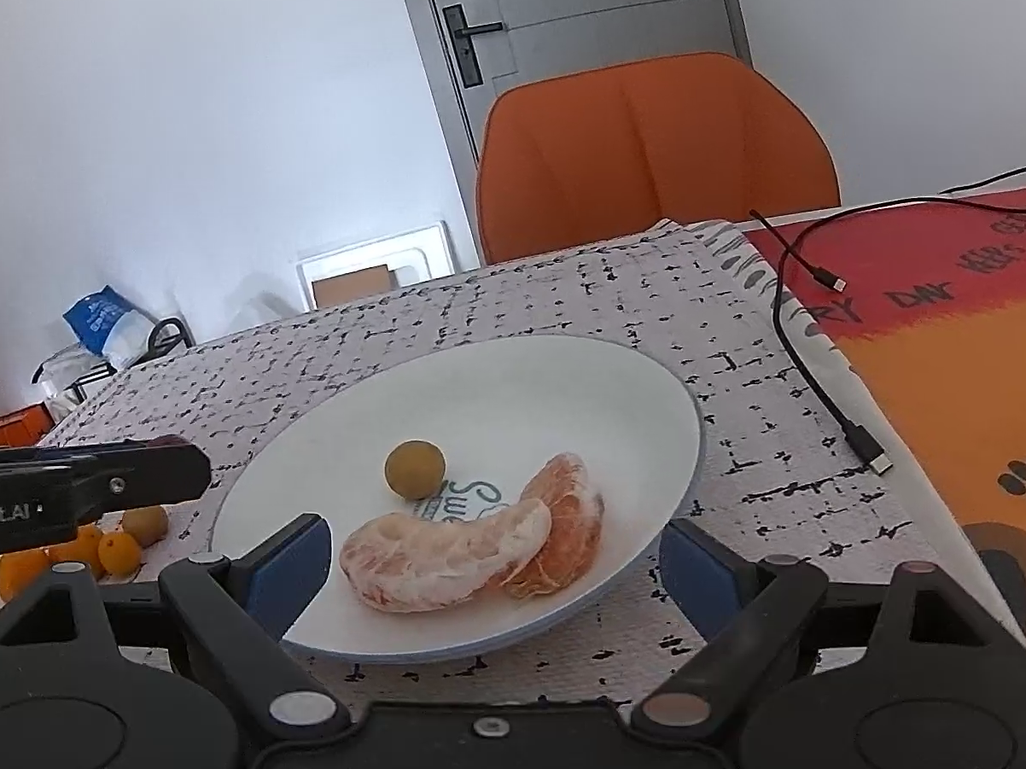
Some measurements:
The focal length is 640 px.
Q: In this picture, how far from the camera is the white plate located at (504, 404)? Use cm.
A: Maybe 32.0 centimeters.
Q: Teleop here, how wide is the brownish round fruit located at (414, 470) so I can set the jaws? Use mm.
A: Around 27 millimeters across.
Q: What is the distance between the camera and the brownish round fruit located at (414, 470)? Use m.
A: Roughly 0.280 meters from the viewpoint.
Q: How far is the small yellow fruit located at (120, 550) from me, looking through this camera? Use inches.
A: 11.3 inches from the camera.
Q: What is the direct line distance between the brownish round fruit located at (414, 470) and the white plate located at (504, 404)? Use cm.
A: They're about 6.3 centimeters apart.
